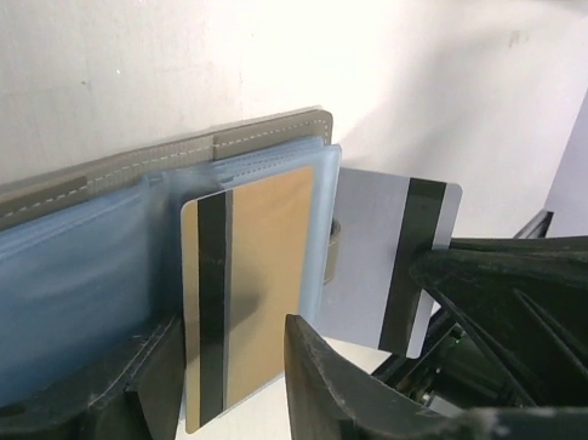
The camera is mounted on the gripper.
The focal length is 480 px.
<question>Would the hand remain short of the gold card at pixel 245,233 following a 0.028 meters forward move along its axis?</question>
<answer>nope</answer>
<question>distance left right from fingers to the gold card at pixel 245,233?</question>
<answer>Around 0.004 meters to the right.</answer>
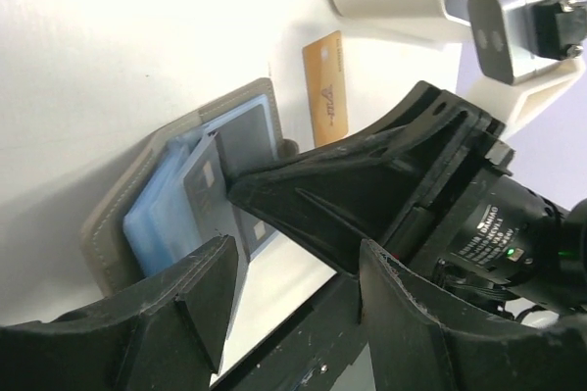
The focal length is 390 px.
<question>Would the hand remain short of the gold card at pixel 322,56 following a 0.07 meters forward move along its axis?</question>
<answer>yep</answer>
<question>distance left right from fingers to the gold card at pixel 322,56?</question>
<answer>Around 0.012 meters to the right.</answer>
